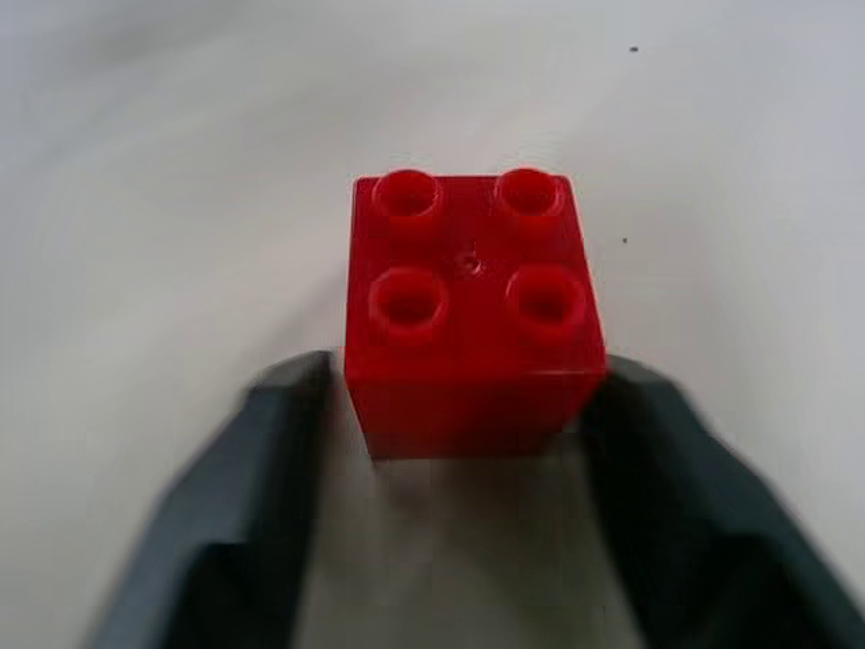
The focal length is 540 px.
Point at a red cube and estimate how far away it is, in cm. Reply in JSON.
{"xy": [476, 354], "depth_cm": 7.1}
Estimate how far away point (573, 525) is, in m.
0.089
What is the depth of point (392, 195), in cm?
8.2
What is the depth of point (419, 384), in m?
0.071
